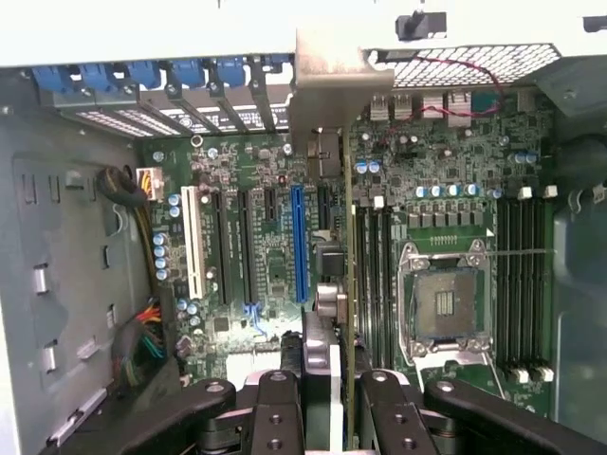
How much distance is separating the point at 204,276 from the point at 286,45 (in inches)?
7.85

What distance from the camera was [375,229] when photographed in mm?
294

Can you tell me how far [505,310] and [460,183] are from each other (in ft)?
0.365

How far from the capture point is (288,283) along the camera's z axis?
0.300 metres

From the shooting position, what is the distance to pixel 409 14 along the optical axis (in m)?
0.139

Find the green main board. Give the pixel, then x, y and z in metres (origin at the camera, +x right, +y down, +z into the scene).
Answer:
(275, 237), at (-0.021, 0.004, 0.296)

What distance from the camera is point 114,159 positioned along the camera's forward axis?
0.253m

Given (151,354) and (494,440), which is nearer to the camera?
(494,440)

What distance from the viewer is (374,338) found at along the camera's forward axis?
0.304m

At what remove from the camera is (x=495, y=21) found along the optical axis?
13.9cm

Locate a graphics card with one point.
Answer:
[329, 283]

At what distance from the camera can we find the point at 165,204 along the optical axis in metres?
0.291

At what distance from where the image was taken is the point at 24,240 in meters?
0.166

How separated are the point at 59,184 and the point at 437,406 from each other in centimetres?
20.1

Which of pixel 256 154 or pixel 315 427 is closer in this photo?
pixel 315 427

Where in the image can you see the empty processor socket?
(443,307)

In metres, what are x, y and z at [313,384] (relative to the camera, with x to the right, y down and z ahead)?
(0.003, 0.046, 0.112)

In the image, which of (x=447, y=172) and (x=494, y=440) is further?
(x=447, y=172)

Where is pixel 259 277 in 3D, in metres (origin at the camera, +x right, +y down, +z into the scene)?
(-0.034, 0.036, 0.298)

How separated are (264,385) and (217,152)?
0.726ft
